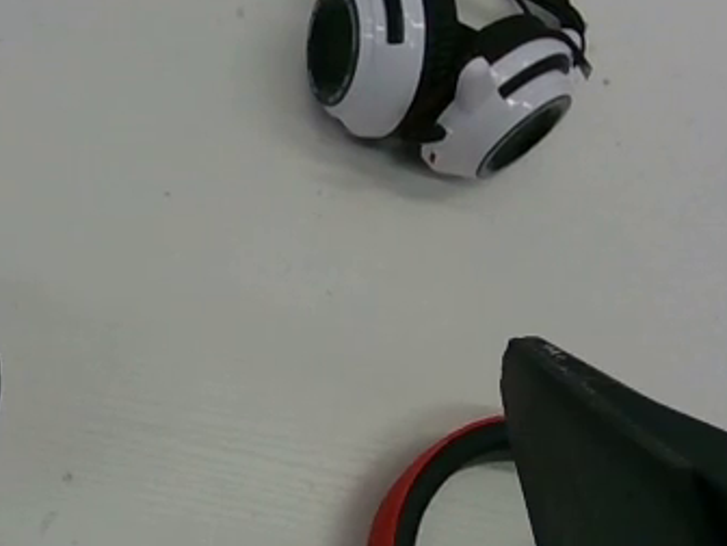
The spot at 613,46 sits 593mm from the camera.
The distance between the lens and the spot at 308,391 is 431mm.
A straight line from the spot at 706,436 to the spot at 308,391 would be 341mm long.
